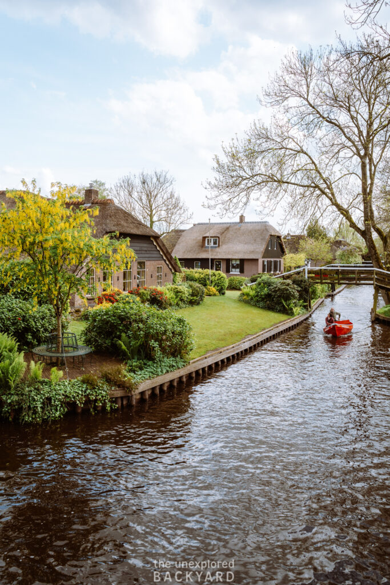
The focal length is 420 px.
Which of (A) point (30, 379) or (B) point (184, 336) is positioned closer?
(A) point (30, 379)

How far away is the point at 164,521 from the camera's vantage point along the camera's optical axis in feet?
22.2

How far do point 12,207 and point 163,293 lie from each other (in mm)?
10203

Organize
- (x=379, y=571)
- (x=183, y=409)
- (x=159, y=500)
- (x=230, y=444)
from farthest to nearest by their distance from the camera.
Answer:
(x=183, y=409)
(x=230, y=444)
(x=159, y=500)
(x=379, y=571)

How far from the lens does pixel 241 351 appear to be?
59.7 ft

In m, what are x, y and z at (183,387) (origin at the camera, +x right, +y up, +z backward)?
(-0.39, -3.06, -13.63)

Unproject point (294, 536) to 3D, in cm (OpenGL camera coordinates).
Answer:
(153, -374, -646)

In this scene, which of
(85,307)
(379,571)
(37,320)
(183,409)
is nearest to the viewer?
(379,571)

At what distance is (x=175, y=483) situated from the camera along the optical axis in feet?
25.9

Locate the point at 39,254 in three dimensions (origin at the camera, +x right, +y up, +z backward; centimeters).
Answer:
(-439, 107, -1188)

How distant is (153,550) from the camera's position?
20.1ft

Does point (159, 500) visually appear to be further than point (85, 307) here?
No

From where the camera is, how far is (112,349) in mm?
14000

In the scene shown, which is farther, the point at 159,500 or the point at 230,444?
the point at 230,444

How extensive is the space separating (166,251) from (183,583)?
80.9 feet

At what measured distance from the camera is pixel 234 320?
23.9 meters

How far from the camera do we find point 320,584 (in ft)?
18.2

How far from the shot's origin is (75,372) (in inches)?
463

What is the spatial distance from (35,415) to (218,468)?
461 centimetres

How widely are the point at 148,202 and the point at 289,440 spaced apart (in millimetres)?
41347

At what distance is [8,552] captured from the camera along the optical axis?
6012mm

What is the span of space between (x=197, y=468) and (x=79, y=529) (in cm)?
264

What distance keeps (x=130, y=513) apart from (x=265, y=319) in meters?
19.3
